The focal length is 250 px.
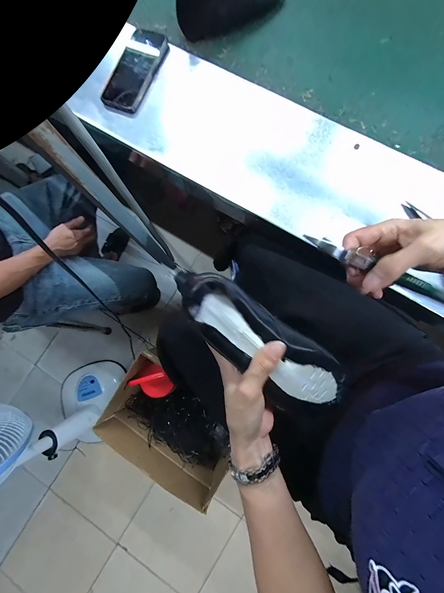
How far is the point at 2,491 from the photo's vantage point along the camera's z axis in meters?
1.152

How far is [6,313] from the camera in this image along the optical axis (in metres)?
0.651

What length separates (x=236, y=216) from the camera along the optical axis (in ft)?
1.571

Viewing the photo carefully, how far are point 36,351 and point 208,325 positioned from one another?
141.6 cm

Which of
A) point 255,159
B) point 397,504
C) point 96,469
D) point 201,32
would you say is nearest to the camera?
point 397,504

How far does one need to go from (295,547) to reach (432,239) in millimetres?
331

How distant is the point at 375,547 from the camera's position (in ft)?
0.567

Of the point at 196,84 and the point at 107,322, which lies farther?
the point at 107,322

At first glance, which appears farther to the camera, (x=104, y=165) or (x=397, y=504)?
(x=104, y=165)

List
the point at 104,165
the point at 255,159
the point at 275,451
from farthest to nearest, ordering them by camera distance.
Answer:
the point at 255,159
the point at 104,165
the point at 275,451

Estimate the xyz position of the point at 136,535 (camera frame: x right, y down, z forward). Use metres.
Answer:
(-0.385, 1.076, 1.109)

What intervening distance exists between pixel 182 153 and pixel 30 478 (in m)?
1.613

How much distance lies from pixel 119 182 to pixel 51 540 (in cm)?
164.8

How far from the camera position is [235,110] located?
18.94 inches

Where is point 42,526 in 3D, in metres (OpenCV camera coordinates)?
(-0.838, 1.074, 1.147)

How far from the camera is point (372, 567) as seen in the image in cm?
16.7

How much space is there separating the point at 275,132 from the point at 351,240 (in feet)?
1.048

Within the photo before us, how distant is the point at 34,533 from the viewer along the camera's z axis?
3.779ft

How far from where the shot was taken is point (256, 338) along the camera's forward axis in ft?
0.848

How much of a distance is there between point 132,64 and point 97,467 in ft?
4.918

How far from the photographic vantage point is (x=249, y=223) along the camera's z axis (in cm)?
47.4

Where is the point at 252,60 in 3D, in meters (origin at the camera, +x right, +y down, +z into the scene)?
(0.066, -0.506, 0.527)

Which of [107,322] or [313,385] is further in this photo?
[107,322]
